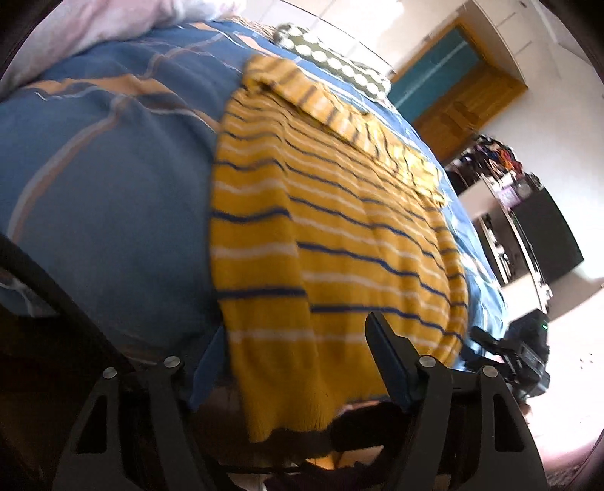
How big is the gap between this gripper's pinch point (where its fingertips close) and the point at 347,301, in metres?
0.035

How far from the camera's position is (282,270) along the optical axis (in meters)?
0.115

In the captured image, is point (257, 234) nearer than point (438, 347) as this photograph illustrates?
Yes

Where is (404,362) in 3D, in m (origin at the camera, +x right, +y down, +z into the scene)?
(0.038, 0.039, 0.071)

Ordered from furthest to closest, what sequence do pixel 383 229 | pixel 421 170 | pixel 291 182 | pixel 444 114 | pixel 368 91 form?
pixel 444 114 → pixel 368 91 → pixel 421 170 → pixel 383 229 → pixel 291 182

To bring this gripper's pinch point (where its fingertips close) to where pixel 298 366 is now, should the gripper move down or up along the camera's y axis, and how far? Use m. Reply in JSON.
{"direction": "down", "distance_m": 0.021}

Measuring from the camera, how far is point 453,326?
230 millimetres

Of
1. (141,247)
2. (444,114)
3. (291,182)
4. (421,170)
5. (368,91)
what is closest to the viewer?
(141,247)

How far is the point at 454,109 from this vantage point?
213.5 centimetres

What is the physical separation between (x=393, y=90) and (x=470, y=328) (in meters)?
3.430

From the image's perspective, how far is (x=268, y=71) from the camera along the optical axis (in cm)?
25.0

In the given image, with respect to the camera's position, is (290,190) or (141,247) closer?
(141,247)

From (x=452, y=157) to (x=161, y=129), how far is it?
2913 millimetres

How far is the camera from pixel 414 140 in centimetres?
66.4

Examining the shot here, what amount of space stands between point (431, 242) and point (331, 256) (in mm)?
204

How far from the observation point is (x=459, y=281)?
0.260m

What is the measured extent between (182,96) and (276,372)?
244 millimetres

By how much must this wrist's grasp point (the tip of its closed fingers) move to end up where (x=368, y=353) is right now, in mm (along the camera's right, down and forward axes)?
(45, 30, 6)

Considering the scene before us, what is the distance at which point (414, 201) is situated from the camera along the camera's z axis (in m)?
0.318

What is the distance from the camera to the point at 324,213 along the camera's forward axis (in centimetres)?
17.4

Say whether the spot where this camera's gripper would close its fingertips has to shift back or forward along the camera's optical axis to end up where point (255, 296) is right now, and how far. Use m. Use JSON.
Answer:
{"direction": "back", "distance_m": 0.021}

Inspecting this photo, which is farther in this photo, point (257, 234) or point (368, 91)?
point (368, 91)

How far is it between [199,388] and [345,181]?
21.2 cm

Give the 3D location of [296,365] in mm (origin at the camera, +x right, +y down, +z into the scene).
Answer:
(-2, 55, 105)

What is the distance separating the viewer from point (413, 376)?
2.51 inches

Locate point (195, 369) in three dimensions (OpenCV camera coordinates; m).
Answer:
(-0.036, 0.040, 0.067)
